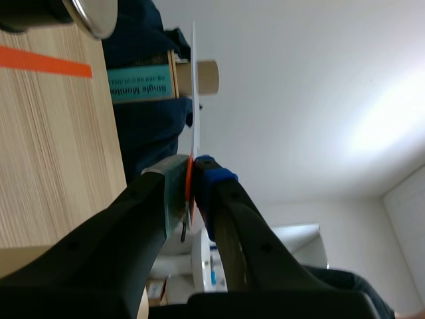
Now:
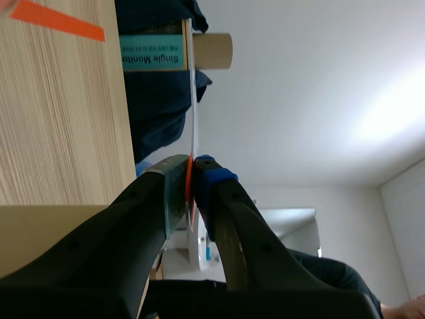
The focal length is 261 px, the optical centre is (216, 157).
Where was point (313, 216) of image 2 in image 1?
[318, 231]
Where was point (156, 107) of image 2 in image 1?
[147, 136]
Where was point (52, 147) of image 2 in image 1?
[38, 184]
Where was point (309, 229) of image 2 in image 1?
[314, 245]
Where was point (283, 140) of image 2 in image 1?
[280, 157]
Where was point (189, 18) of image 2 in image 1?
[174, 49]
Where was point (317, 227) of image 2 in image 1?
[323, 243]
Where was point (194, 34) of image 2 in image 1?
[179, 64]
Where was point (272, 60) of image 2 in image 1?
[262, 80]
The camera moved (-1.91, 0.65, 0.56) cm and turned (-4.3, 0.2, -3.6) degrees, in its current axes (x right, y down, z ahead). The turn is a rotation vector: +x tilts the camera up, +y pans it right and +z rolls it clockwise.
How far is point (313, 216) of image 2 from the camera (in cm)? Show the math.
In image 1: (318, 231)
Lens distortion: small
Without the rotation = (318, 231) rotated by (4.3, -0.2, 3.6) degrees = (311, 216)
Shift in x = 311 - 313 = -2 px, too small to triangulate
Depth by eye: about 249.2 cm
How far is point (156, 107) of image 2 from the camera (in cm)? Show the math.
In image 1: (147, 136)
Lens distortion: small
Without the rotation = (147, 136) rotated by (4.3, -0.2, 3.6) degrees = (147, 112)
Shift in x = 147 - 156 = -9 px, too small to triangulate
Depth by eye: about 53.8 cm
